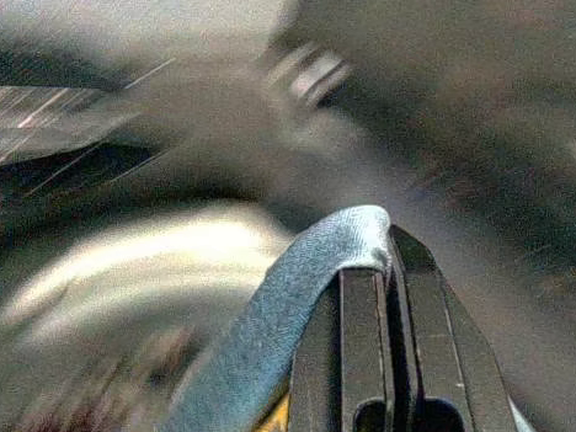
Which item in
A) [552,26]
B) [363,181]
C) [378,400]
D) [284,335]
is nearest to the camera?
[378,400]

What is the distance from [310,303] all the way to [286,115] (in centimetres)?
28.1

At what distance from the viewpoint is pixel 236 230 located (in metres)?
0.374

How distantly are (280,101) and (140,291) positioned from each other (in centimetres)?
16.5

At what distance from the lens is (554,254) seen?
0.893ft

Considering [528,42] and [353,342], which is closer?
[353,342]

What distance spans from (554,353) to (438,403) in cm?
22.4

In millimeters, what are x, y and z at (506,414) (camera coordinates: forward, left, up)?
(64, -28, -26)

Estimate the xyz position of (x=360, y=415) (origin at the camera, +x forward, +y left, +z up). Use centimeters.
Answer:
(6.7, -1.0, -2.6)

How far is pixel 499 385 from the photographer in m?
0.067

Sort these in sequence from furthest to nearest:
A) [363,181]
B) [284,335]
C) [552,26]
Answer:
[363,181], [552,26], [284,335]

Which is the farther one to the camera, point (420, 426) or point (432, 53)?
point (432, 53)

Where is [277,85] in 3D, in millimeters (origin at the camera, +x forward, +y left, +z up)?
(366, 7, 97)

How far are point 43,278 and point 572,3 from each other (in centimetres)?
34.5

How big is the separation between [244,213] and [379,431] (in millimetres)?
309

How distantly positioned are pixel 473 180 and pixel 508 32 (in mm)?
90

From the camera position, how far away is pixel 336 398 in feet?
0.222

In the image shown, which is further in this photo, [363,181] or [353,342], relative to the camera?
[363,181]

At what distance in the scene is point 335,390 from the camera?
0.068 metres

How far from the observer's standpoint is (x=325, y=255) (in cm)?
9.2

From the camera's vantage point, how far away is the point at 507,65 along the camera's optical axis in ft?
0.909

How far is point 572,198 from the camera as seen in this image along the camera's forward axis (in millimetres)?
273

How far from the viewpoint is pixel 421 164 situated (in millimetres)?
317
